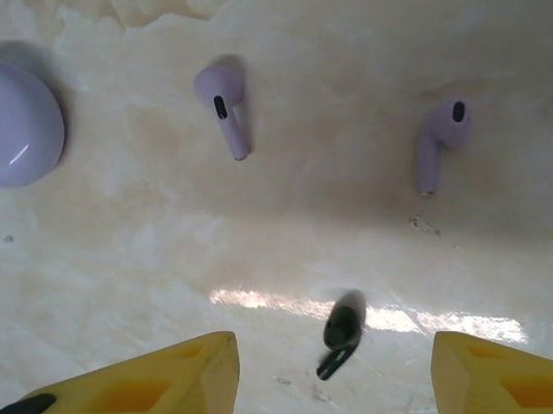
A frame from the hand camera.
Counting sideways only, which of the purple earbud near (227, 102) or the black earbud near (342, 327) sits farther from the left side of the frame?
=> the black earbud
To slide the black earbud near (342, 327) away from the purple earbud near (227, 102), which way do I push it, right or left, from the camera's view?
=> right
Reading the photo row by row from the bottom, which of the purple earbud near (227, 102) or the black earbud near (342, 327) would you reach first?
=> the black earbud
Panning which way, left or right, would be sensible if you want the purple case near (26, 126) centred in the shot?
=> left
